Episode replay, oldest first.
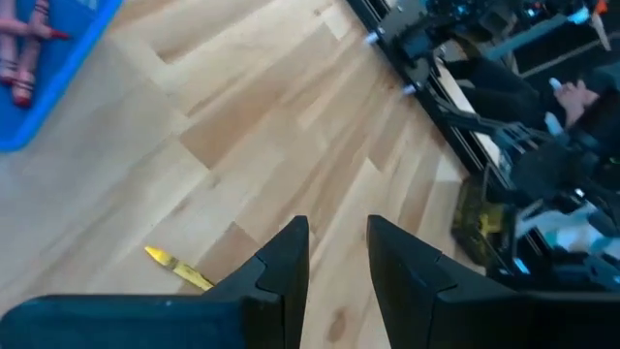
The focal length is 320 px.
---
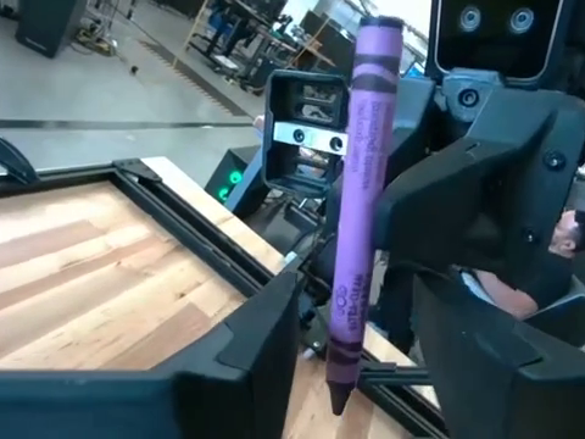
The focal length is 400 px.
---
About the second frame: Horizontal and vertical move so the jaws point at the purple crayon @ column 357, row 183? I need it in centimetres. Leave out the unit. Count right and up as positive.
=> [-0.3, 3.5]
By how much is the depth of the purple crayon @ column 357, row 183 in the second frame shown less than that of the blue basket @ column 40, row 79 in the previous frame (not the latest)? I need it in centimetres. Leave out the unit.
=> 12.7
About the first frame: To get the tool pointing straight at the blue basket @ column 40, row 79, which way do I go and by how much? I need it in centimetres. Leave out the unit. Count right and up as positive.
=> [-19.5, 4.6]
